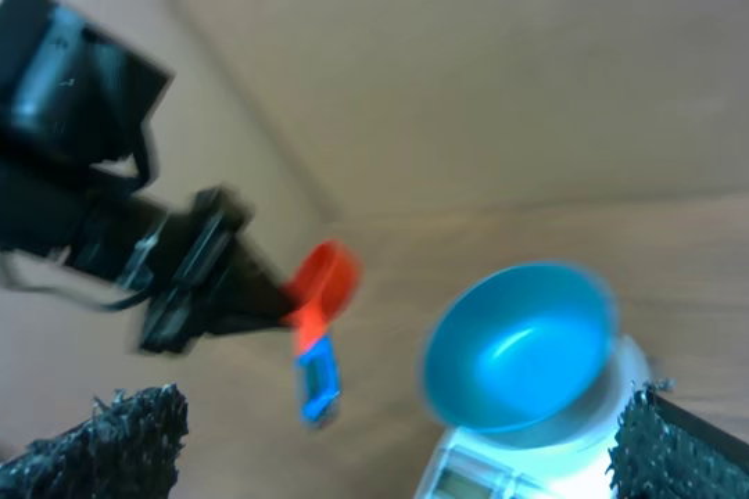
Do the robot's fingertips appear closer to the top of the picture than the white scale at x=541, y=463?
Yes.
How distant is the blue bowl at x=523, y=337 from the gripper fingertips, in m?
0.368 meters.
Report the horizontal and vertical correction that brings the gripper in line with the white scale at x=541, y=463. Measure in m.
0.107 meters to the right, then 0.236 meters down.
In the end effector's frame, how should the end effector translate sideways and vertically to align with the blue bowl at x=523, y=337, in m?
0.112 meters to the right, then 0.192 meters down.
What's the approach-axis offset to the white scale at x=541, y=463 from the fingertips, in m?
0.184 meters.
